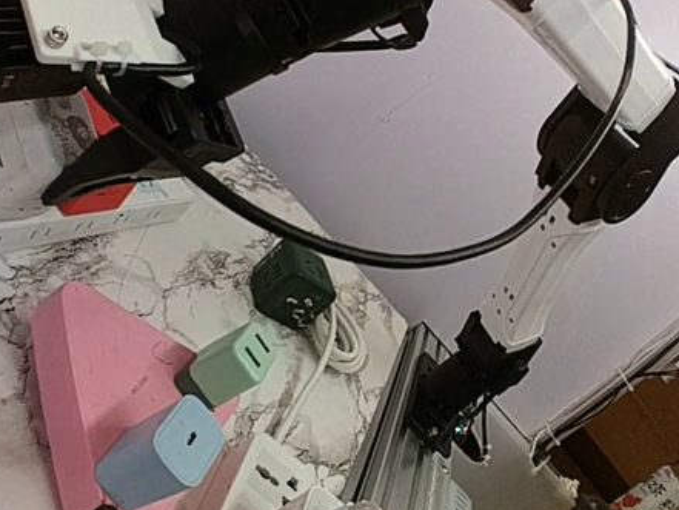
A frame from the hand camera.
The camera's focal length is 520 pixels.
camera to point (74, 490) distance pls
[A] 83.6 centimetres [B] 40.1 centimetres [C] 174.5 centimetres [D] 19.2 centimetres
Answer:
D
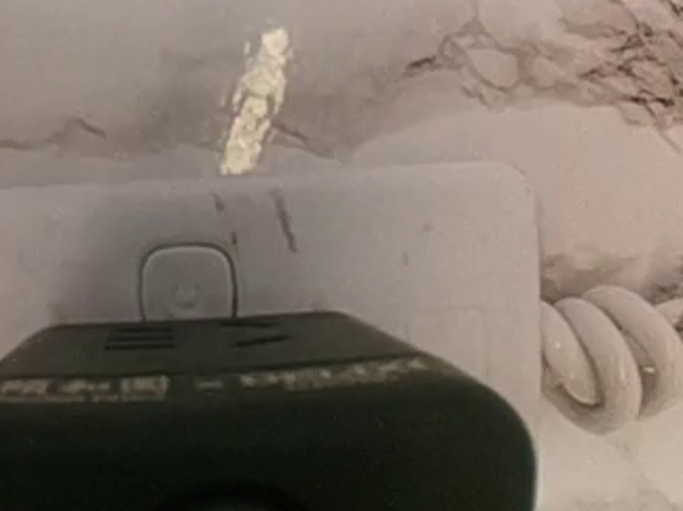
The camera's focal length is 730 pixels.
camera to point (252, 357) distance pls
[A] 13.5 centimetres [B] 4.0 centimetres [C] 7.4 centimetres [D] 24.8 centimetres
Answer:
C
